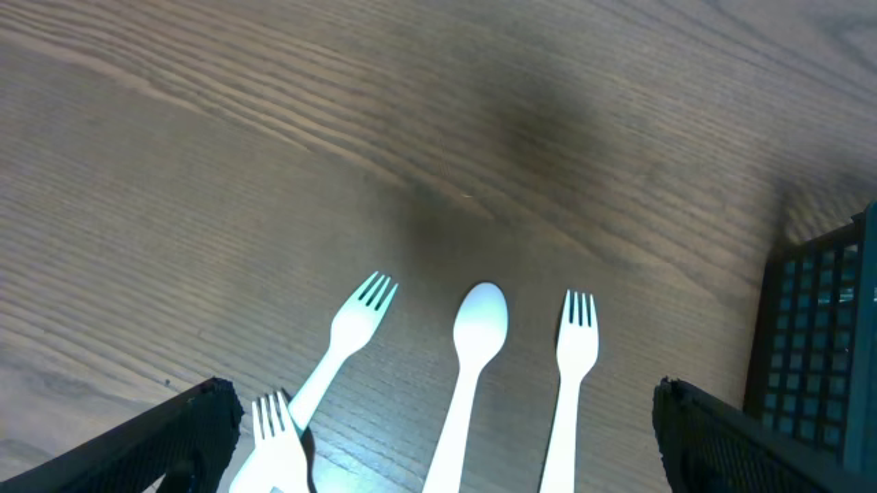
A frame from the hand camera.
the white spoon horizontal side vs hand - Right.
side shift to align with the fork located at column 358, row 317 - 5 cm to the left.
the fork located at column 358, row 317 depth estimate - 28 cm.
remaining stroke from the gripper tips to the white spoon - 16 cm.
